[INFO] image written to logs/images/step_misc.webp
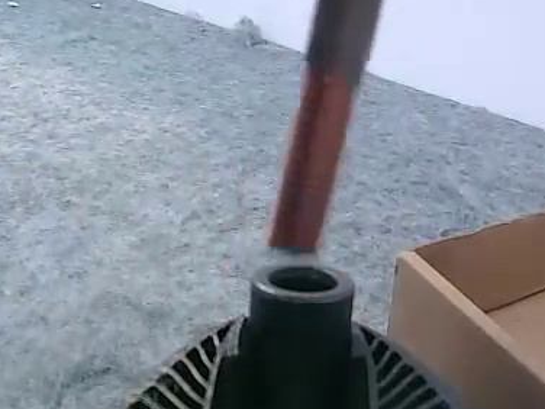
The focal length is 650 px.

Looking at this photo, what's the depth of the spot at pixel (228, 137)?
About 37.5 centimetres
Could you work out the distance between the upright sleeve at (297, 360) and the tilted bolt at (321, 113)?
About 4.6 centimetres
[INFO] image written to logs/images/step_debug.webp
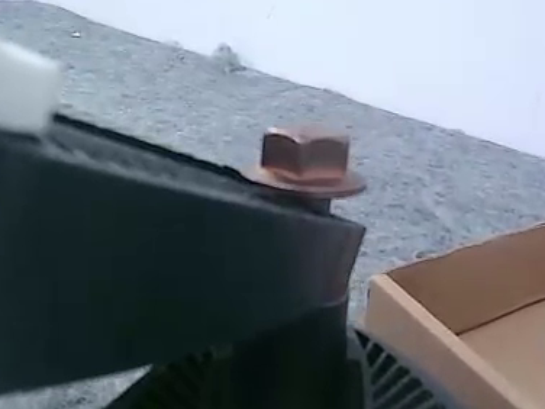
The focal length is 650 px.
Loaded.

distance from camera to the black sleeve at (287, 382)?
About 11.3 centimetres
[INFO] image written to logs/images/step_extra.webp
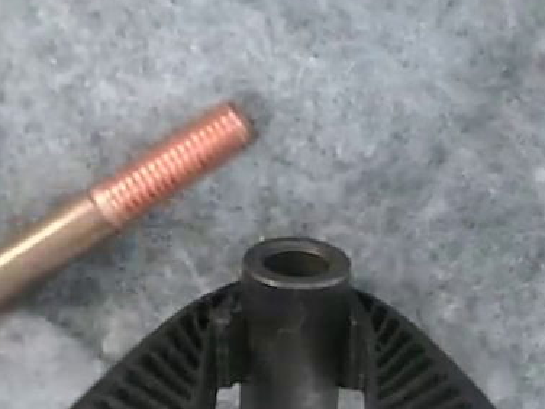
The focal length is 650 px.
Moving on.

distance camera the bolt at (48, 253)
About 12.0 centimetres
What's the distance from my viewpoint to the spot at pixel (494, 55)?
About 12.2 centimetres
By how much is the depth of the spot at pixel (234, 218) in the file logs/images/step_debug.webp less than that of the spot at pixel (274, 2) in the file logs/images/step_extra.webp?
3.8 centimetres
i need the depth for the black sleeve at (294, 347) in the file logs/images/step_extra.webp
About 10.9 centimetres
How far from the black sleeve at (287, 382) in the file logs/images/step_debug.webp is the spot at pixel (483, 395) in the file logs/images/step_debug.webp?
About 8.2 centimetres
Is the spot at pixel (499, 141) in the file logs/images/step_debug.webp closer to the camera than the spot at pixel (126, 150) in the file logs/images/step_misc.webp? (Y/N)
N
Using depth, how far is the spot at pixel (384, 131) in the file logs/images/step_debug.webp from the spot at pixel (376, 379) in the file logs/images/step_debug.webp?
About 35.2 centimetres
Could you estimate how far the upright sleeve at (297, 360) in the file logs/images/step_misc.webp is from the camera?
About 11.2 centimetres
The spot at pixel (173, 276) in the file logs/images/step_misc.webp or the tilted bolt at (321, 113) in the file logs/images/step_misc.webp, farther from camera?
The spot at pixel (173, 276) in the file logs/images/step_misc.webp
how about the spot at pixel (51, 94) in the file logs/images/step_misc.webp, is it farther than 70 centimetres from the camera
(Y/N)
N
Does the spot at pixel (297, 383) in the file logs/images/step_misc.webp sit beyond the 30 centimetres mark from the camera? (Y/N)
N
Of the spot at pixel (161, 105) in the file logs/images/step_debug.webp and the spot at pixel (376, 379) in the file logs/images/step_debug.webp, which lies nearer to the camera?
The spot at pixel (376, 379) in the file logs/images/step_debug.webp
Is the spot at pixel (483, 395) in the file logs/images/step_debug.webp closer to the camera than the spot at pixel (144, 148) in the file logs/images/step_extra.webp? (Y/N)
N
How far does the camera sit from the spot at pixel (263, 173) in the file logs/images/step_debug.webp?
About 11.0 centimetres
